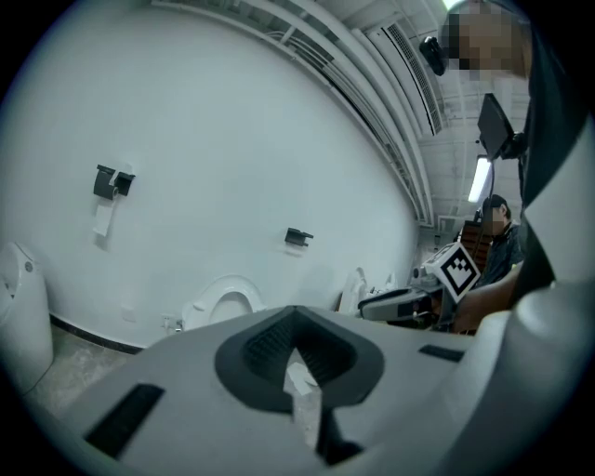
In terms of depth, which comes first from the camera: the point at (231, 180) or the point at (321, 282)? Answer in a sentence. In the comparison between the point at (231, 180) and the point at (321, 282), the closer to the camera is the point at (231, 180).
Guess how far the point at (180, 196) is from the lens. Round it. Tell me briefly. The point at (180, 196) sits 0.6 m from the camera.
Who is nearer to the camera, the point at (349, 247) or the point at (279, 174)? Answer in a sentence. Of the point at (349, 247) and the point at (279, 174), the one in front from the camera's view is the point at (279, 174).
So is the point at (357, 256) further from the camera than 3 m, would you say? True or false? False.
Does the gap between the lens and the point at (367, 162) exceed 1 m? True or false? True.
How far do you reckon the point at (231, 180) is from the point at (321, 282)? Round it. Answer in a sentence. A straight line from the point at (231, 180) to the point at (321, 282) would be 1.1 m long.
